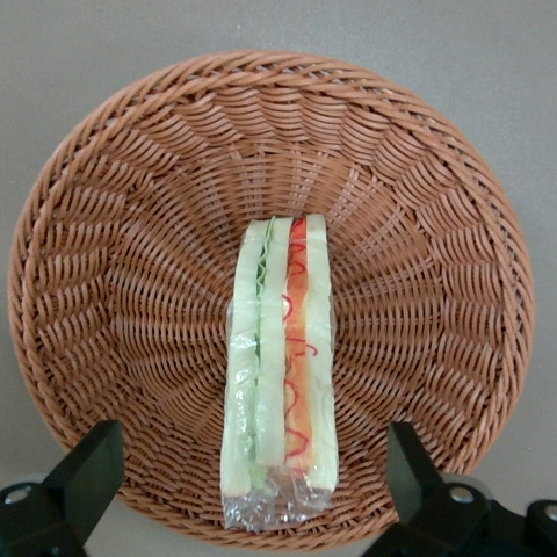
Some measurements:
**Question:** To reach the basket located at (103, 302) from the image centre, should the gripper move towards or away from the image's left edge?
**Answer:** Towards

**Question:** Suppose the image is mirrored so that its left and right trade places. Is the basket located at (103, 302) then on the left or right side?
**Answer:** Right

